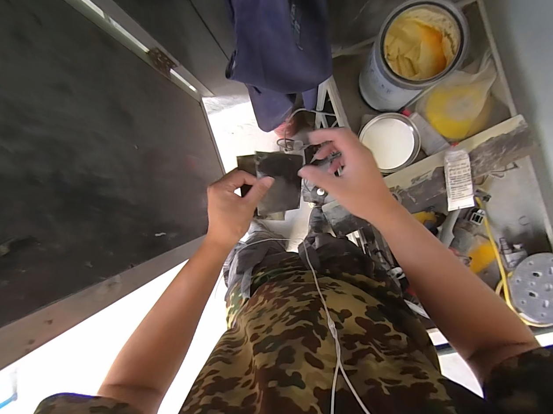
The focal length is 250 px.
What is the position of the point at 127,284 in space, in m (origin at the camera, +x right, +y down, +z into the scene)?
(-0.249, 0.131, 0.424)

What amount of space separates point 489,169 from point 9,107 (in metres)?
0.85

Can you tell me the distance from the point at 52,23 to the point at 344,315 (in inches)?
26.32

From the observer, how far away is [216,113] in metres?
1.30

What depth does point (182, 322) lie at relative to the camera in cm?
35.9

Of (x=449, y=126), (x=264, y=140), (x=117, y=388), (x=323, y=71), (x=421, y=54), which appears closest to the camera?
(x=117, y=388)

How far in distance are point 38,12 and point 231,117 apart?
0.94 metres

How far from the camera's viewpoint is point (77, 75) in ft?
1.52

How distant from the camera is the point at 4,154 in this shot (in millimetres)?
311

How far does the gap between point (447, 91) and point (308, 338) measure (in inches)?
25.56

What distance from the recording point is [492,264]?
1.983 feet

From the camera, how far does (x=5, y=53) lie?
34.3 centimetres

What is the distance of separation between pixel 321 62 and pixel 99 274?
0.51 metres

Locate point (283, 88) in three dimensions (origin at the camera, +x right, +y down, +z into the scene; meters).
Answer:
(0.013, -0.222, 0.473)

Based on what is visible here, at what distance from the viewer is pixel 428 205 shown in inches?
25.00

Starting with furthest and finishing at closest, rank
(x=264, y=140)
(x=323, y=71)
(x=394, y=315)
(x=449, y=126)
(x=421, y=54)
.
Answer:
(x=264, y=140), (x=449, y=126), (x=421, y=54), (x=323, y=71), (x=394, y=315)

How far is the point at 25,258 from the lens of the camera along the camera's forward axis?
0.869 ft

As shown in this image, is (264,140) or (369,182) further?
(264,140)

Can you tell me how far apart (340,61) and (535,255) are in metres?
0.65

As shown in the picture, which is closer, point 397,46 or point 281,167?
point 281,167

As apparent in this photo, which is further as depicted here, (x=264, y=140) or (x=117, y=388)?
(x=264, y=140)

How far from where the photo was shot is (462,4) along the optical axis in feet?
1.87

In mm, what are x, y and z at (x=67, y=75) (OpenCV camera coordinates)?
(-365, -229, 442)
